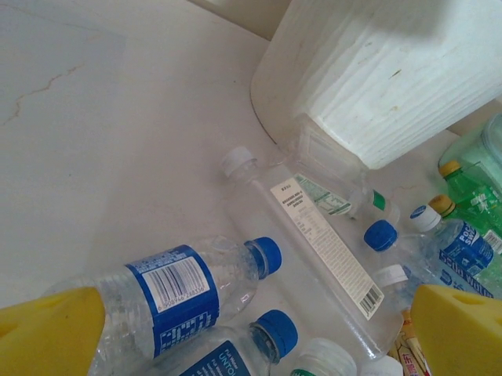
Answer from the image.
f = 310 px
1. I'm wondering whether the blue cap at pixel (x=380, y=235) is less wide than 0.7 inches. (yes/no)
No.
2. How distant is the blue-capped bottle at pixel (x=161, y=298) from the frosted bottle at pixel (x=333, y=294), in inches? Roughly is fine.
5 inches.
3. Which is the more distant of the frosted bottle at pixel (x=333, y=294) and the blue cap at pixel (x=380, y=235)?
The blue cap.
